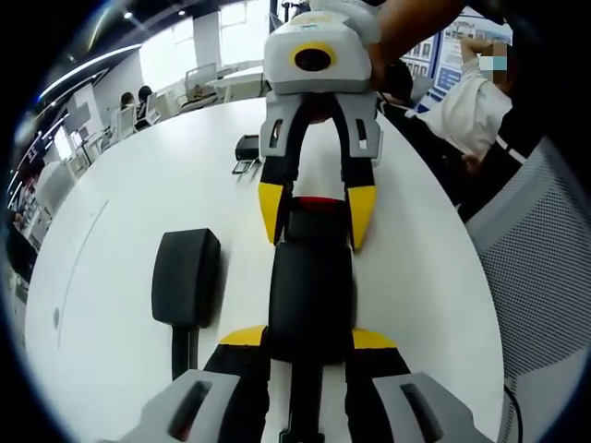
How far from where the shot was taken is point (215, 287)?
139mm

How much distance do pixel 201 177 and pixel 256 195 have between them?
9.6cm

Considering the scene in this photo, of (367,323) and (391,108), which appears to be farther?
(391,108)

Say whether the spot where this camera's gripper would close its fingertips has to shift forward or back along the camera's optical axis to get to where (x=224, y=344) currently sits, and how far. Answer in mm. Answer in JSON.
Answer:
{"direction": "back", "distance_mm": 35}

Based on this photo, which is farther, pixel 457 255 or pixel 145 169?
pixel 145 169

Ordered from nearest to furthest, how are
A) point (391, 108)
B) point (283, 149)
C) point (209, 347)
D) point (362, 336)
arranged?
1. point (362, 336)
2. point (209, 347)
3. point (283, 149)
4. point (391, 108)

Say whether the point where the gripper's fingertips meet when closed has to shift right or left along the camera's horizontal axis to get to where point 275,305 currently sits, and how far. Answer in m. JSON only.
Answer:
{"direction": "left", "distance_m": 0.020}

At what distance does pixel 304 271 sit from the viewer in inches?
4.36

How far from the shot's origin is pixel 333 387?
98 millimetres

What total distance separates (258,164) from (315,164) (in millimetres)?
74

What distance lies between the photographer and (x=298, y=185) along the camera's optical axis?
0.212 meters

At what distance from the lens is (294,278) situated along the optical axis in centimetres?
10.9

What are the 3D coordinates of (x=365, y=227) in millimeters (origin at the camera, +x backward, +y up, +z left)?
(-144, 8, -46)

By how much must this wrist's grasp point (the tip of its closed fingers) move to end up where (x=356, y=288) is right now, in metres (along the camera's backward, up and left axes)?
(-0.026, 0.020, -0.036)

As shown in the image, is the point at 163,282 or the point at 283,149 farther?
the point at 283,149

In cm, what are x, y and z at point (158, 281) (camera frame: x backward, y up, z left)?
(-10.8, -3.1, 10.5)

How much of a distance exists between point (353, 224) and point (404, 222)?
75 millimetres

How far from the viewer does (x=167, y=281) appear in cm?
11.0

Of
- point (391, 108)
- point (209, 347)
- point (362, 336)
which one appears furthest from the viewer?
point (391, 108)

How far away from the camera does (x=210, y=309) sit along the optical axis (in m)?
0.128

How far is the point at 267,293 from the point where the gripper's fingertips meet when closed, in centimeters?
4.2

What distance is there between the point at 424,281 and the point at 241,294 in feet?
0.494

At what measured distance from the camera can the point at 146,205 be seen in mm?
200

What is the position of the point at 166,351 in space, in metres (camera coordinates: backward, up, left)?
(-0.104, -0.088, 0.108)

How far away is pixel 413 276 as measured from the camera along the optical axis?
146 mm

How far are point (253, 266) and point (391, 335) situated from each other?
11.9 cm

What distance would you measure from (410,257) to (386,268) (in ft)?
0.095
